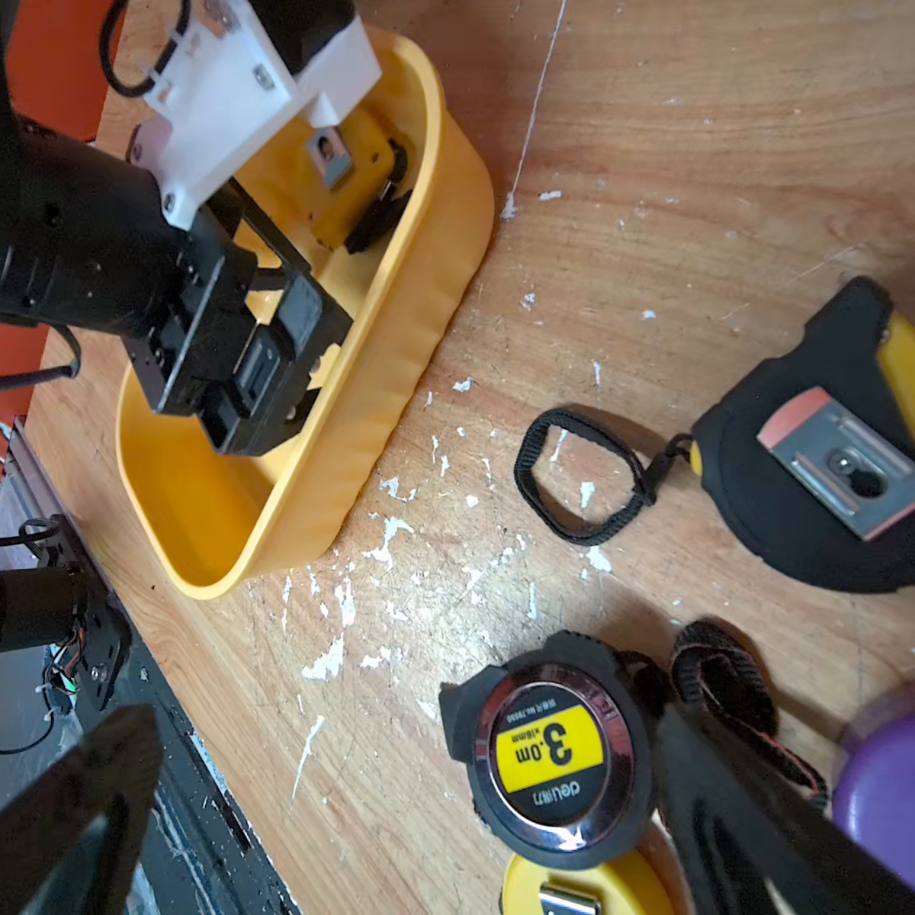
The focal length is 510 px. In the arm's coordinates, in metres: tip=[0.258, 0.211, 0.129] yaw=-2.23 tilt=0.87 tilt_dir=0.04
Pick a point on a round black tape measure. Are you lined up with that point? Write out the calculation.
Round black tape measure: pixel (553, 752)
Going straight down, the gripper lands at: (586, 653)
Gap right in the picture ≈ -0.007 m
Gap up in the picture ≈ -0.027 m
Picture right, in the arm's axes = (cos(yaw), sin(yaw)) = (cos(-2.23), sin(-2.23)) = (-0.612, -0.790)
Picture up, in the arm's axes = (-sin(yaw), cos(yaw)) = (0.790, -0.612)
Move = gap right · picture right + gap up · picture up = -0.007 · (-0.612, -0.790) + (-0.027) · (0.790, -0.612) = (-0.017, 0.022) m
Target = tip + move = (0.258, 0.211) + (-0.017, 0.022) = (0.241, 0.233) m
Distance to move = √((-0.017)² + 0.022²) = 0.028 m
Lined up (within 0.02 m)? 0.028 ≥ 0.02, so no
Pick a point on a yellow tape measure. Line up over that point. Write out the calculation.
Yellow tape measure: pixel (334, 171)
Going straight down, the gripper lands at: (586, 653)
Gap right in the picture ≈ -0.094 m
Gap up in the picture ≈ 0.182 m
Picture right, in the arm's axes = (cos(yaw), sin(yaw)) = (cos(-2.23), sin(-2.23)) = (-0.612, -0.790)
Picture up, in the arm's axes = (-sin(yaw), cos(yaw)) = (0.790, -0.612)
Move = gap right · picture right + gap up · picture up = -0.094 · (-0.612, -0.790) + 0.182 · (0.790, -0.612) = (0.201, -0.037) m
Target = tip + move = (0.258, 0.211) + (0.201, -0.037) = (0.459, 0.174) m
Distance to move = √(0.201² + (-0.037)²) = 0.204 m
Lined up before moving (within 0.02 m)? 0.204 ≥ 0.02, so no
